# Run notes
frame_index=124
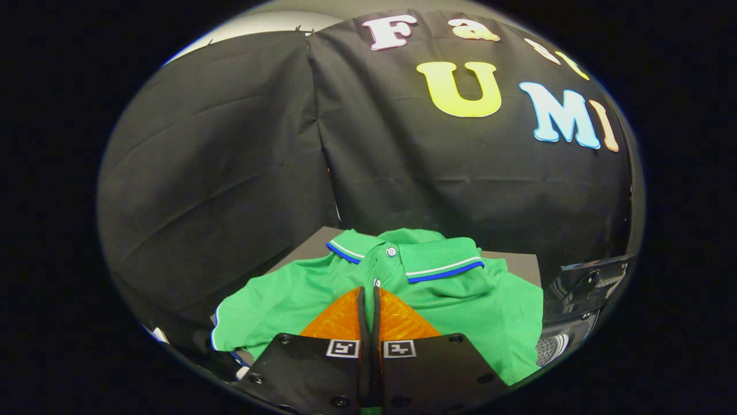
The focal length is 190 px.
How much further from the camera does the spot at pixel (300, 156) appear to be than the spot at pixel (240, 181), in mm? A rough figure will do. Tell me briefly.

Roughly 159 mm.

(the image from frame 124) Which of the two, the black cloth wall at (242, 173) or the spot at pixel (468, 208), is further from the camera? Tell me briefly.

The spot at pixel (468, 208) lies farther out.

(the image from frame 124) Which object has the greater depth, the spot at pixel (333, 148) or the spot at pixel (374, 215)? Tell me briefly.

The spot at pixel (374, 215) is more distant.

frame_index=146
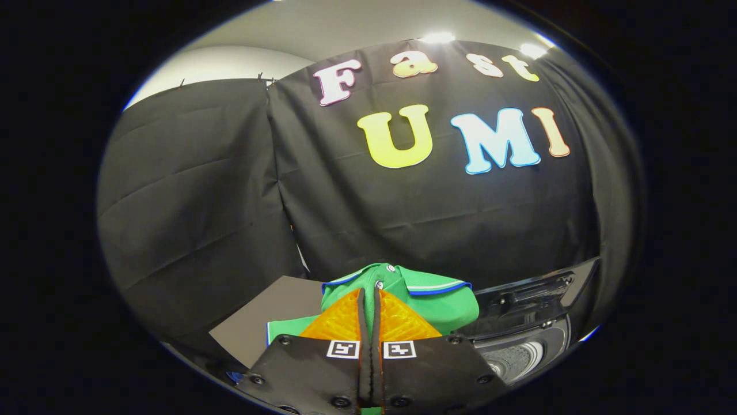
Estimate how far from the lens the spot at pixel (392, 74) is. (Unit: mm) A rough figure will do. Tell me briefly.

Maybe 696 mm.

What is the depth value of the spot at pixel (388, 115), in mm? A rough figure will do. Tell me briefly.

Roughly 764 mm from the viewpoint.

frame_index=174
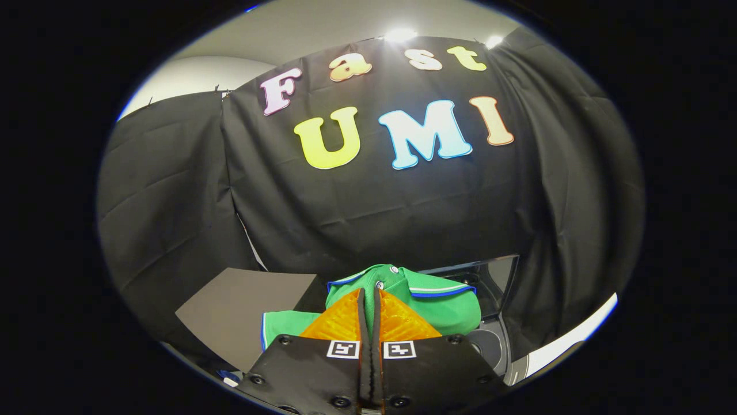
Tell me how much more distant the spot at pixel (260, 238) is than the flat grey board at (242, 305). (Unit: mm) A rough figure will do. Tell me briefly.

Around 656 mm, I think.

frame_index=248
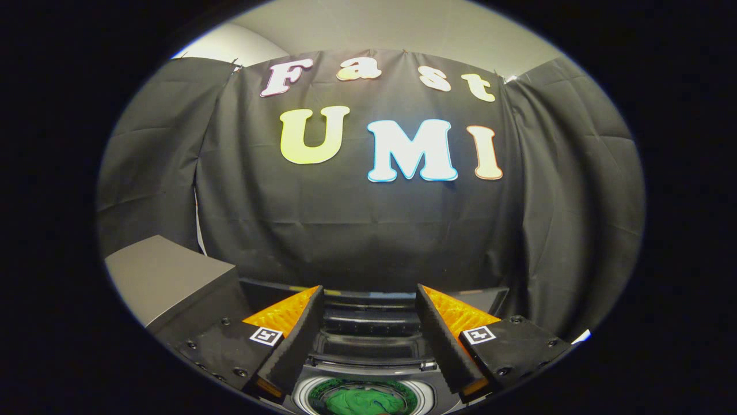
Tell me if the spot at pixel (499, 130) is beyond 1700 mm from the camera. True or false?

False.

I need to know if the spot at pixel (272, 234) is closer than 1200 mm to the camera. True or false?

True.

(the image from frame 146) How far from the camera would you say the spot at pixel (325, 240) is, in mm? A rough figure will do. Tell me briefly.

Maybe 957 mm.

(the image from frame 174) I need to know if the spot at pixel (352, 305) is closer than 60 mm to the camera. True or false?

False.

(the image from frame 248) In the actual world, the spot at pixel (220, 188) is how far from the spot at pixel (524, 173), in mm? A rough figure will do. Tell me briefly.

Approximately 1448 mm.

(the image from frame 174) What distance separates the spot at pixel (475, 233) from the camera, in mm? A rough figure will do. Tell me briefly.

I'd say 823 mm.

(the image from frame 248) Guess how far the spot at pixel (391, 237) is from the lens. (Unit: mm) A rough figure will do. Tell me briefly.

It's 747 mm away.

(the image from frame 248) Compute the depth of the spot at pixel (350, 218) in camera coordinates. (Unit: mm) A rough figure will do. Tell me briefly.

The spot at pixel (350, 218) sits about 752 mm away.

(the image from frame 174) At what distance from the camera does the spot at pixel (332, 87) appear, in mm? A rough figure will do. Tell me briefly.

748 mm, roughly.

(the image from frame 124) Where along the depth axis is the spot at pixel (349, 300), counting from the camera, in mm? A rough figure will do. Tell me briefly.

Somewhere near 118 mm.

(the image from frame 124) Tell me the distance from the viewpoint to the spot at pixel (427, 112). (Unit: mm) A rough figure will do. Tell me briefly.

About 616 mm from the camera.

